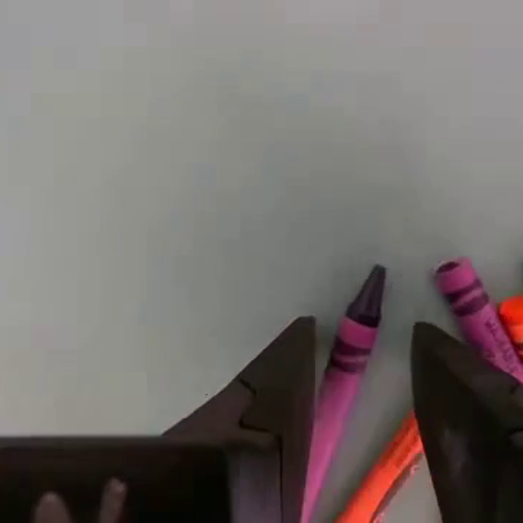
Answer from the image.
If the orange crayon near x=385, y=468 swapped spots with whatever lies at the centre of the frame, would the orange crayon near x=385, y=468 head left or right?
left
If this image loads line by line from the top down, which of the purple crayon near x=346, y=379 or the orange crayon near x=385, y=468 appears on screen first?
the purple crayon
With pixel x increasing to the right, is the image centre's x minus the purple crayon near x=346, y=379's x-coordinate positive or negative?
negative
